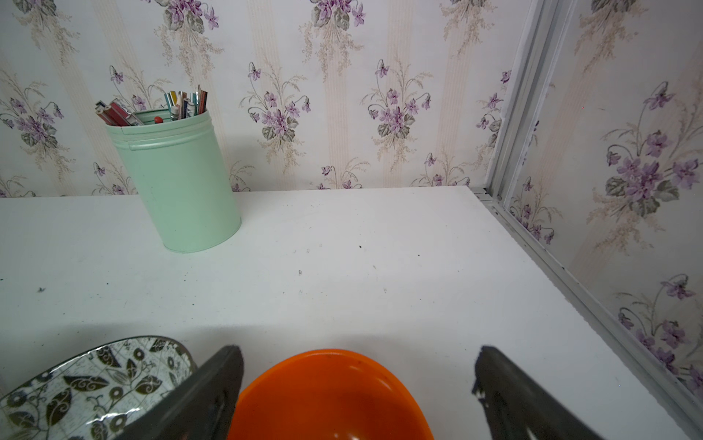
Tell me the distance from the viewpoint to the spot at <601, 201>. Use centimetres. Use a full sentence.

The spot at <601, 201> appears at a camera distance of 33.3 centimetres.

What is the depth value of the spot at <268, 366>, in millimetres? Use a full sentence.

The spot at <268, 366> lies at roughly 212 millimetres from the camera.

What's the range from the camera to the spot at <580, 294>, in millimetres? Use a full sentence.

The spot at <580, 294> sits 340 millimetres from the camera.

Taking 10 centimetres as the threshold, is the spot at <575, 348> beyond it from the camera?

Yes

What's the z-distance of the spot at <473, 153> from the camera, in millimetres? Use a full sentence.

In camera coordinates, the spot at <473, 153> has a depth of 506 millimetres.

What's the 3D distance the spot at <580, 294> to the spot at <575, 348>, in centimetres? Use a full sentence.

As the crow flies, the spot at <580, 294> to the spot at <575, 348> is 16.4 centimetres.

